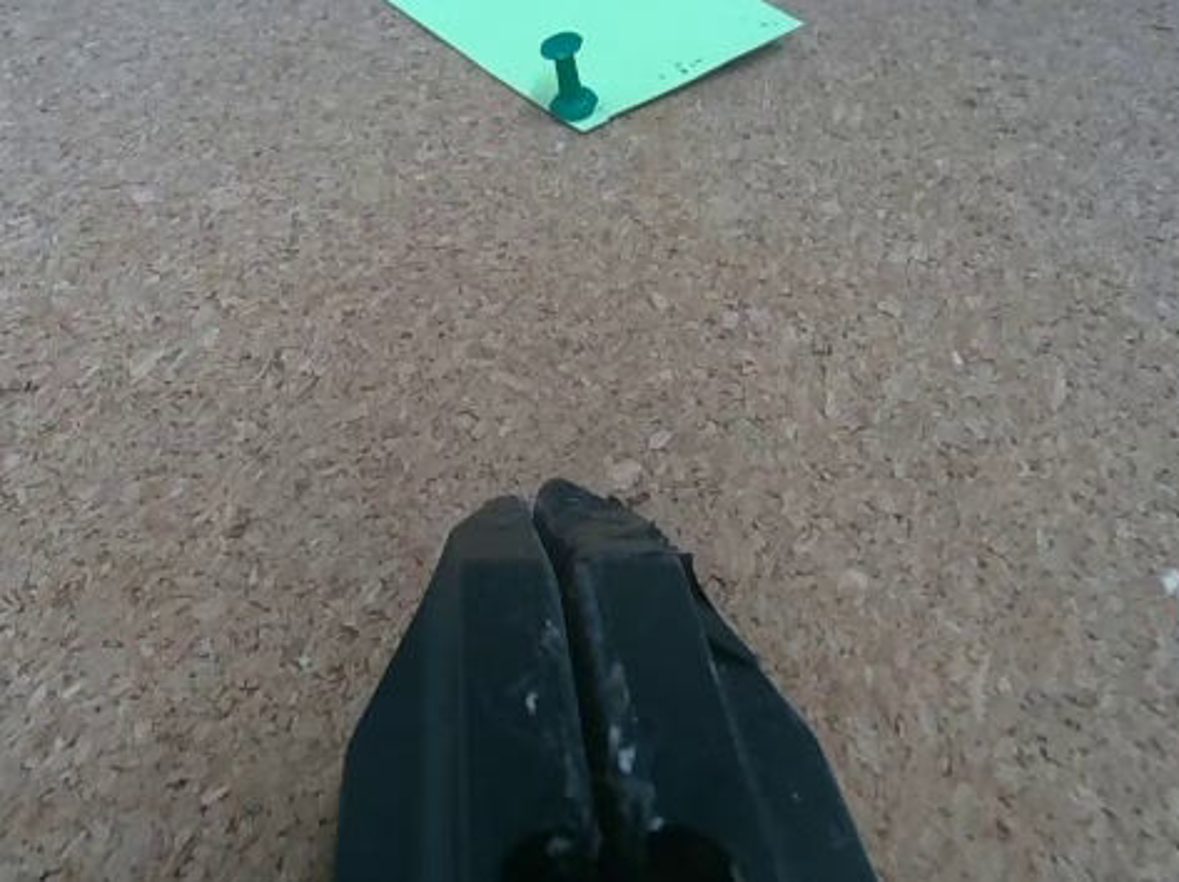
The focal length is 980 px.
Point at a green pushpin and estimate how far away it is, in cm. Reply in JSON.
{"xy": [567, 75], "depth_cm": 15.6}
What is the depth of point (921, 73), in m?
0.168
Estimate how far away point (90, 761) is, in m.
0.091
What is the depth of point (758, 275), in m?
0.134
